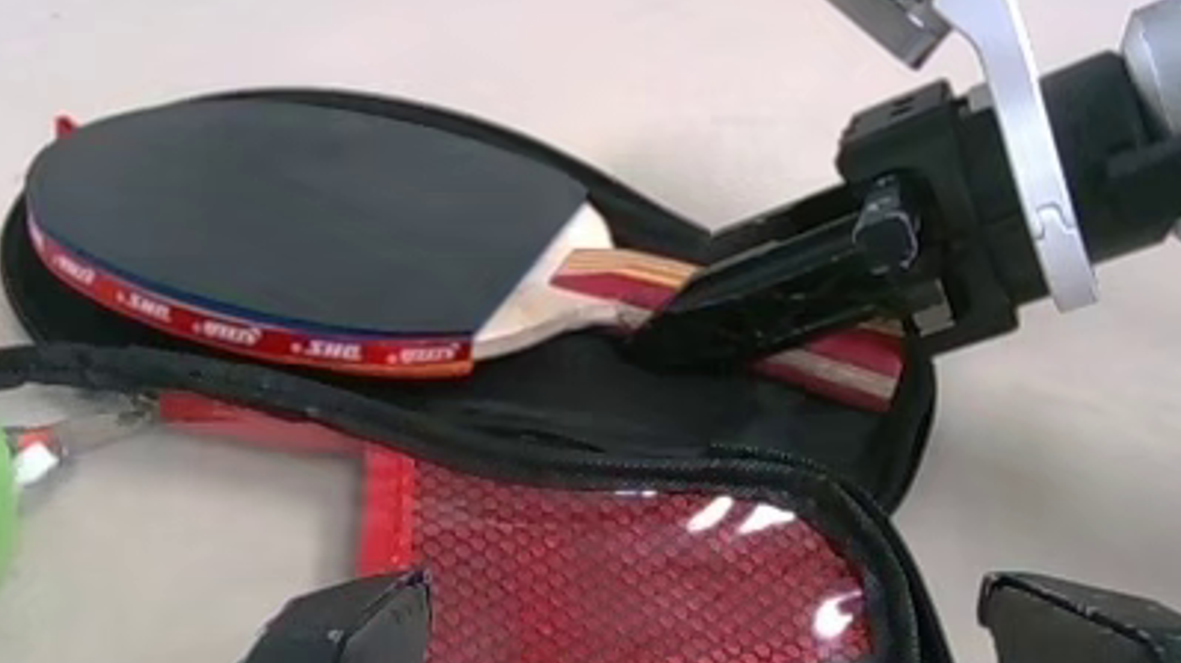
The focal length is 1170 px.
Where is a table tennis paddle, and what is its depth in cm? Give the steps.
Pixel: (460, 282)
Edge pixels: (29, 190), (671, 297)
Apparent size = √((671 − 29)² + (297 − 190)²) = 651 px
Physical size ≈ 18.3 cm
Distance from the camera = focal length × physical size ÷ apparent size = 1170 × 18.3 ÷ 651 = 32.9 cm
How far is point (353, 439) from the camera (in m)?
0.299
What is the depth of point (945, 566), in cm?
28.6
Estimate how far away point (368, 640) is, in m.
0.081
